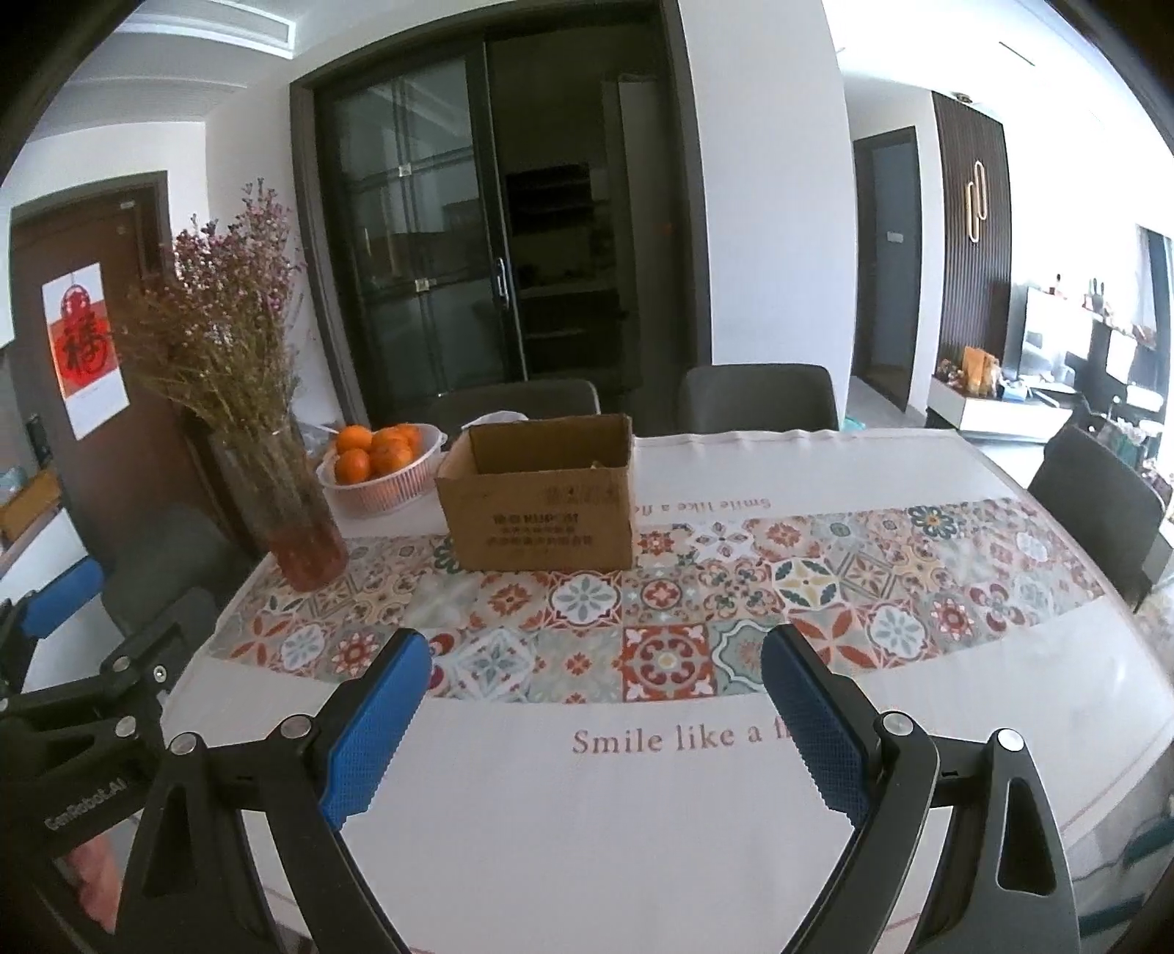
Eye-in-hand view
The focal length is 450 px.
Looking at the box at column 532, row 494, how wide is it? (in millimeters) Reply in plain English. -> The box at column 532, row 494 is approximately 230mm in width.
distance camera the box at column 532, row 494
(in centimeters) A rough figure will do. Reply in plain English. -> From the viewpoint of this photo, the box at column 532, row 494 is 52cm away.
